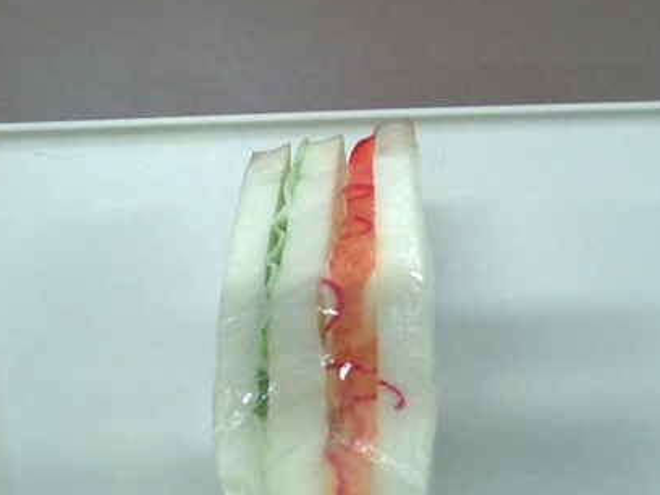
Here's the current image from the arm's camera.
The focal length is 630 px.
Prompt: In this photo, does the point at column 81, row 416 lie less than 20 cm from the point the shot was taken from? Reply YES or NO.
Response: NO.

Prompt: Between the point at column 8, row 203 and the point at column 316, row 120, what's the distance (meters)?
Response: Best guess: 0.142 m.

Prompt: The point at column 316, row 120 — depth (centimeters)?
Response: That's 29.1 cm.

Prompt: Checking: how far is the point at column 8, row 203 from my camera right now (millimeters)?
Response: 292 mm, roughly.

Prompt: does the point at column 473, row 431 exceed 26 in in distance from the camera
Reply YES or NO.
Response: NO.

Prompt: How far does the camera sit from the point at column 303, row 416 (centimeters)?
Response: The point at column 303, row 416 sits about 12.1 cm away.

